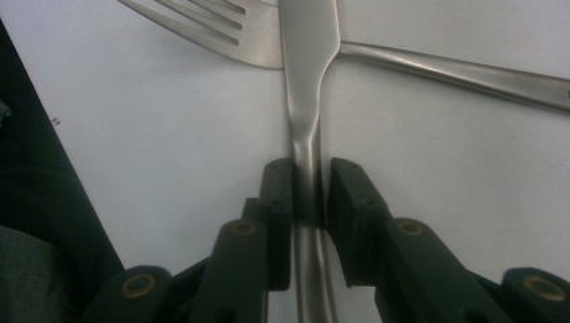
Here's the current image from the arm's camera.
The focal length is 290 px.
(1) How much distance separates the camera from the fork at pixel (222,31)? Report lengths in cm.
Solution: About 11 cm from the camera.
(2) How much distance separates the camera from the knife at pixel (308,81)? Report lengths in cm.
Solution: About 11 cm from the camera.
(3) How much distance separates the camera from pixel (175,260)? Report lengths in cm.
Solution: About 11 cm from the camera.
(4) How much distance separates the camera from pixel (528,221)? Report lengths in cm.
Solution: About 11 cm from the camera.
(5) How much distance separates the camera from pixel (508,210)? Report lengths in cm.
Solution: About 11 cm from the camera.
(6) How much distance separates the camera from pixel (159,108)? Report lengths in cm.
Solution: About 11 cm from the camera.
